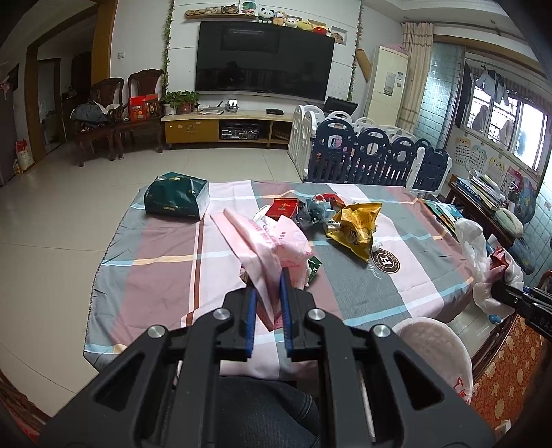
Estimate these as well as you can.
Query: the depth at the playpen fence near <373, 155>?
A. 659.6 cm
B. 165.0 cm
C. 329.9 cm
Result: B
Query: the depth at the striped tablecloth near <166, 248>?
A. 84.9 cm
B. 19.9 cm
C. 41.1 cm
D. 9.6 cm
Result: C
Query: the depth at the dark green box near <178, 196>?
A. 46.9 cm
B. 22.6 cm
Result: A
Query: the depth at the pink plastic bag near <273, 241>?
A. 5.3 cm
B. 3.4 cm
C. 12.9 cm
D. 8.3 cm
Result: C
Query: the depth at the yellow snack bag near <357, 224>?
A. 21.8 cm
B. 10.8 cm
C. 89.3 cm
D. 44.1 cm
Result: D
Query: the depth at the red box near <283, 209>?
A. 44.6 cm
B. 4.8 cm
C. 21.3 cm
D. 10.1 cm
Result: A
